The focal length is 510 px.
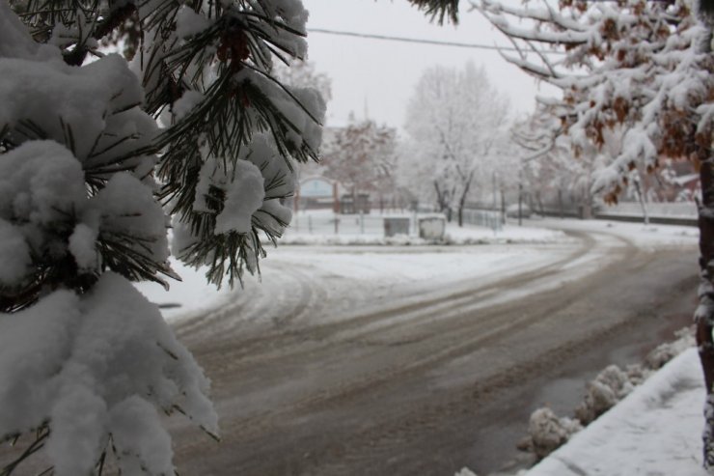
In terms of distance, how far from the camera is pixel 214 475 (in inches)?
189

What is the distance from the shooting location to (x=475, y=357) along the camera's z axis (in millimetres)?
7961

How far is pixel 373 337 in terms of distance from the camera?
9125mm

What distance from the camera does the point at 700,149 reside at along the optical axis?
375cm

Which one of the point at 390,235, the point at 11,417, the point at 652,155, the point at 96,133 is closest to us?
the point at 11,417

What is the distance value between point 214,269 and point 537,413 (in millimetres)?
4851

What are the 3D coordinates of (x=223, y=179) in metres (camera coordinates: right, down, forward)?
(-0.29, -0.13, 1.10)

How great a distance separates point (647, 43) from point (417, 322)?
6893 millimetres

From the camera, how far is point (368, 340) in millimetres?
8961

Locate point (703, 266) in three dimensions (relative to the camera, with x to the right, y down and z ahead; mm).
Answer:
(2870, 240, 4203)

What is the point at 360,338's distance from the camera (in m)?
9.09

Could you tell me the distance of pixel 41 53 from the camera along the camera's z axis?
1.02 m

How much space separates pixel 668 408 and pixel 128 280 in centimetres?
576

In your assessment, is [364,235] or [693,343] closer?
[693,343]

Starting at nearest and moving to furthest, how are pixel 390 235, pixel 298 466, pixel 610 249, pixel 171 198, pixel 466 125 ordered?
pixel 171 198, pixel 298 466, pixel 610 249, pixel 390 235, pixel 466 125

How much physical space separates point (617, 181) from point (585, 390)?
12.4 ft

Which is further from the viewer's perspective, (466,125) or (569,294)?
(466,125)

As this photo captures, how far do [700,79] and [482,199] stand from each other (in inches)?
1788

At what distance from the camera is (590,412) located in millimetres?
5629

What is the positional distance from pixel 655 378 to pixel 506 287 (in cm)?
755

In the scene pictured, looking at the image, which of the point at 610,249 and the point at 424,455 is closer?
the point at 424,455

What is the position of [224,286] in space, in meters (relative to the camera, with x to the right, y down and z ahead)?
(-3.89, 1.42, 14.91)

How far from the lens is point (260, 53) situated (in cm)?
113
